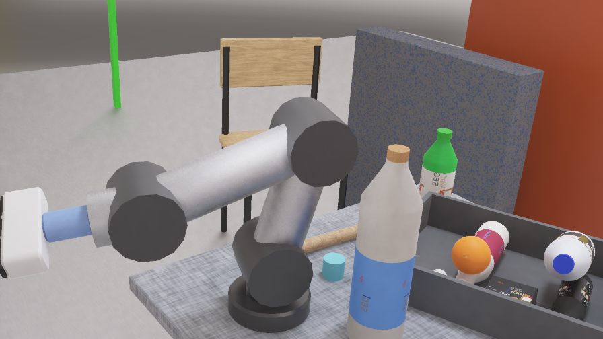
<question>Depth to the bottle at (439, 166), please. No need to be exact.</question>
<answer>It's 1288 millimetres away.</answer>
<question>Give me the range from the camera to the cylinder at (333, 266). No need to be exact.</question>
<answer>The camera is 1107 millimetres from the cylinder at (333, 266).</answer>
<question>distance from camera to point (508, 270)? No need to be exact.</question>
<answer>1182 millimetres.</answer>
